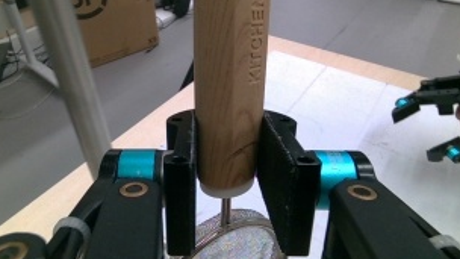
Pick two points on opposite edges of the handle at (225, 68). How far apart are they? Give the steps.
Real size ≈ 1.9 cm
Endpoints: (195, 68), (265, 68)
Size in pixels = 265 - 195 = 70 px
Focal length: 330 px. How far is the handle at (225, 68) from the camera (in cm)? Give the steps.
Distance = focal length × real size / size in pixels = 330 × 1.9 / 70 = 9.0 cm
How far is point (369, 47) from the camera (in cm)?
213.0
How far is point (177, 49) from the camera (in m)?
2.09
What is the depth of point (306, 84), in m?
0.67
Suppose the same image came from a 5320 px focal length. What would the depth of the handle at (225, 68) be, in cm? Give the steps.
Distance = focal length × real size / size in pixels = 5320 × 1.9 / 70 = 144.4 cm
